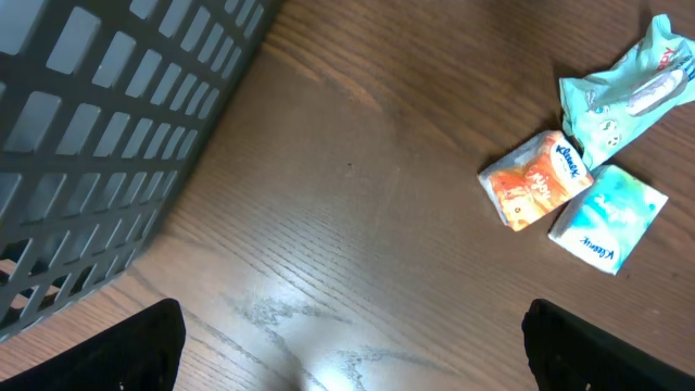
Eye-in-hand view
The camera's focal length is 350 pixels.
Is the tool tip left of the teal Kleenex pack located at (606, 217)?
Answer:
Yes.
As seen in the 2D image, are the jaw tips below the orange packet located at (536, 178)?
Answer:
Yes.
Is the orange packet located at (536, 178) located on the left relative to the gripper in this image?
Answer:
No.
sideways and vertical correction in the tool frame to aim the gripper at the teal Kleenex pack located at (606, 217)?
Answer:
Move 7.9 inches to the right and 2.5 inches down.
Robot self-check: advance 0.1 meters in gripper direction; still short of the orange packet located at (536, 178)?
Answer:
Yes.
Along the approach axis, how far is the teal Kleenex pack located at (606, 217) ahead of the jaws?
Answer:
Close to 6.6 inches.
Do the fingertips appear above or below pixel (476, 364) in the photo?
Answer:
The fingertips appear above pixel (476, 364) in the photo.
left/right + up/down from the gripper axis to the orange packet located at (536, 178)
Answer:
To center the orange packet located at (536, 178) on the tool axis, the gripper moves 5.7 inches to the right and 1.4 inches down.
